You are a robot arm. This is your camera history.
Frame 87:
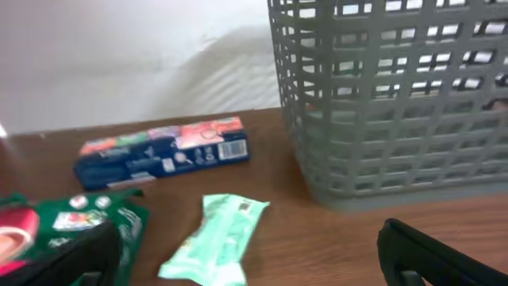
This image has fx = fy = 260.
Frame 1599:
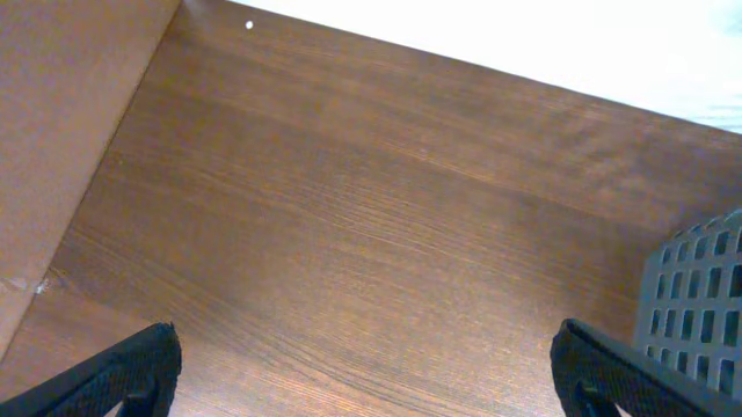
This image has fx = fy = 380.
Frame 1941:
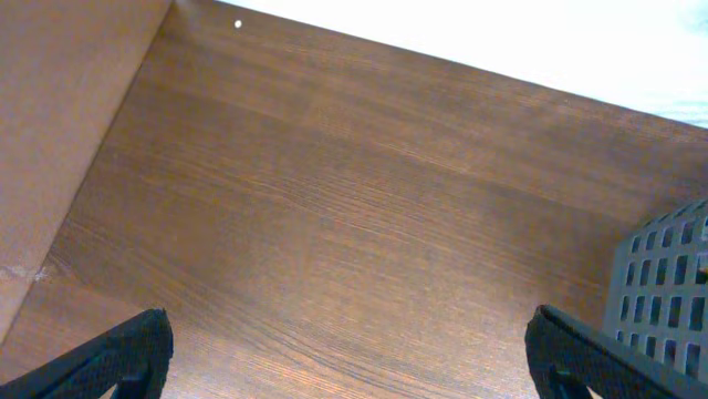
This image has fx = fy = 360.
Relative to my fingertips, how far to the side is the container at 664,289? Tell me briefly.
Should be 26.7 centimeters right.
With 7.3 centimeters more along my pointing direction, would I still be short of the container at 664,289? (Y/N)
Y
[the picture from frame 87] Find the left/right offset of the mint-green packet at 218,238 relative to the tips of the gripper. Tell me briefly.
3.6 centimeters left.
